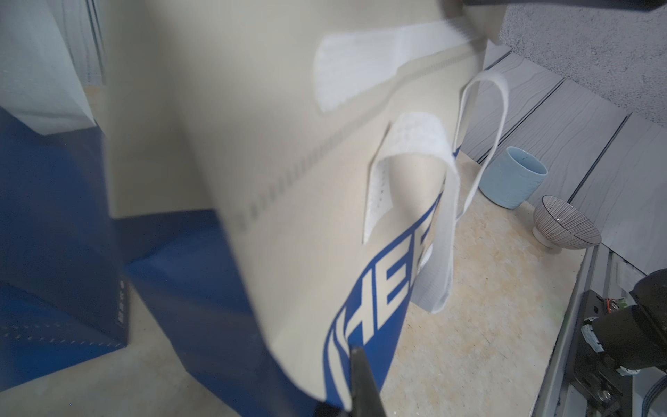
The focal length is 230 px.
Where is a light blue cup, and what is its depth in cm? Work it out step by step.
Pixel: (515, 174)
Opposite edges: (490, 199), (533, 156)
Apparent size = √((533 - 490)² + (199 - 156)²) = 61 px
Physical size ≈ 12.4 cm
Depth = focal length · physical size / apparent size = 230 · 12.4 / 61 = 46.8 cm
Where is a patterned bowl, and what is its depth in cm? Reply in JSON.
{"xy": [563, 228], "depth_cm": 40.9}
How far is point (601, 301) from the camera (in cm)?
38.5
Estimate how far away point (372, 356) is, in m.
0.092
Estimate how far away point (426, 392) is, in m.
0.232
